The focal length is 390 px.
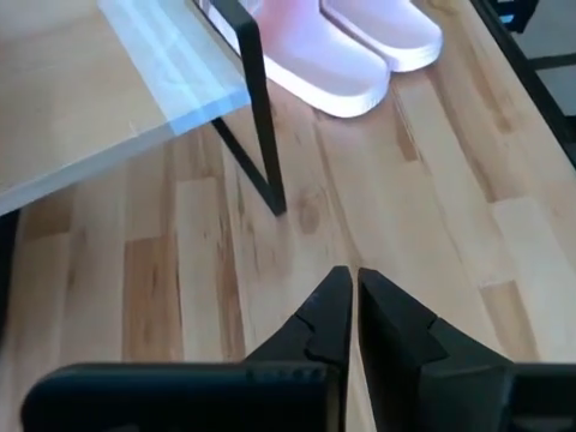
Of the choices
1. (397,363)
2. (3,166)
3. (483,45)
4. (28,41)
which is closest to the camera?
(397,363)

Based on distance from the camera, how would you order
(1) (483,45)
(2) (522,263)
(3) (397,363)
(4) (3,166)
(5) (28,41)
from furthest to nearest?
(1) (483,45), (2) (522,263), (5) (28,41), (4) (3,166), (3) (397,363)

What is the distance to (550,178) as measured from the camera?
34.3cm

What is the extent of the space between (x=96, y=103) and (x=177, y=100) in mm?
40

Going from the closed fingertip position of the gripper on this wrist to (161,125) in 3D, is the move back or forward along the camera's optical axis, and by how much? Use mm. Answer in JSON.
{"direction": "forward", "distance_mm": 88}

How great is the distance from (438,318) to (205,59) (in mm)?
192

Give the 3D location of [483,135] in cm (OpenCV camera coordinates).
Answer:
(19.5, -8.1, 37.1)

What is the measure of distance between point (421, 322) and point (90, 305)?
30.1 cm

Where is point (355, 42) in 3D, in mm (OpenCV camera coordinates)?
(73, -186, 412)

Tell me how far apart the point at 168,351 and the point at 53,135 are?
16.8 cm

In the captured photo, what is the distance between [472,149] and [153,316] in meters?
0.32

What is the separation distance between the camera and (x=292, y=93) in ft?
1.34

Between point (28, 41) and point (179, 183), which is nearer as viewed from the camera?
point (28, 41)

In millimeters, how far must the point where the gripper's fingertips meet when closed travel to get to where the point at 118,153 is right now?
142

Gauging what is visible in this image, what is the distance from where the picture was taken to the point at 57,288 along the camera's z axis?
31.9cm

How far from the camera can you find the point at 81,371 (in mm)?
35

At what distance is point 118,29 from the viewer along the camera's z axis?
0.760ft

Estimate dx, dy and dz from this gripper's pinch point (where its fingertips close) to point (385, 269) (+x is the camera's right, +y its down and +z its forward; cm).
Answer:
(5.9, 2.3, 20.3)

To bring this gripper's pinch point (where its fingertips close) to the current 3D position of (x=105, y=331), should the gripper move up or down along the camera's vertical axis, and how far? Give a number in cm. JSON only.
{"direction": "down", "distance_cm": 6.6}

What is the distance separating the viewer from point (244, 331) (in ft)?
0.96

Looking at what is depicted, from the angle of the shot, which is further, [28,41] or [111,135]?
[28,41]

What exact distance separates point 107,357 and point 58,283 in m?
0.08

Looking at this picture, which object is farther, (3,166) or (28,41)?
(28,41)

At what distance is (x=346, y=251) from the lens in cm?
32.0

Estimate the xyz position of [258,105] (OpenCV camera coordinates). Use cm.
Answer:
(-1.5, -6.0, 21.3)

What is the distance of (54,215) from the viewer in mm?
352

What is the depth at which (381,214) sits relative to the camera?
1.098ft
